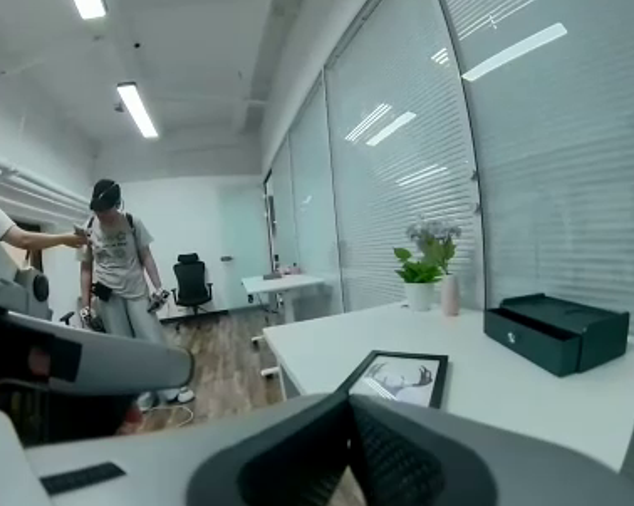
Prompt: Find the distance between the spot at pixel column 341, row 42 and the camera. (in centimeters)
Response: 141.2 cm.

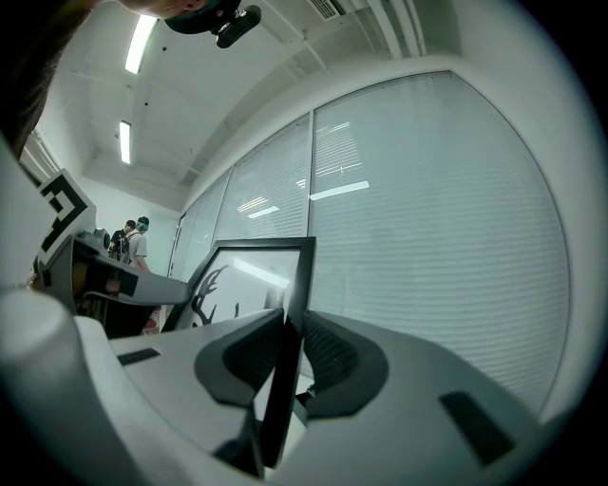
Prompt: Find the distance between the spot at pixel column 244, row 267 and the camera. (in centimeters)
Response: 14.8 cm.

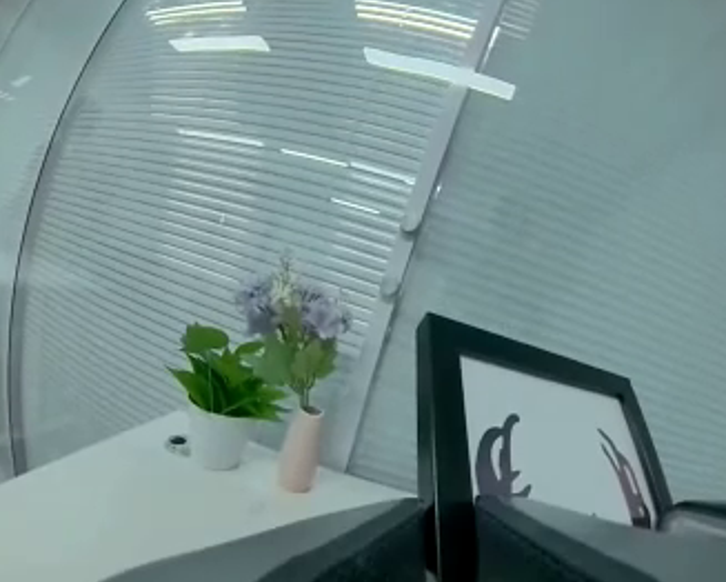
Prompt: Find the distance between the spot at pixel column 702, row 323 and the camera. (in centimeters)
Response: 41.2 cm.

